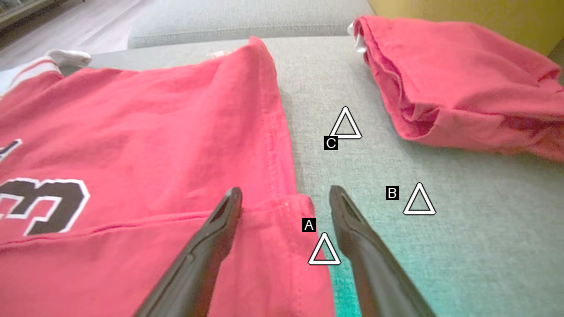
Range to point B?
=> about 12.4 centimeters
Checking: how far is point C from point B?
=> about 7.2 centimeters
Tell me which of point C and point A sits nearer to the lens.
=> point A
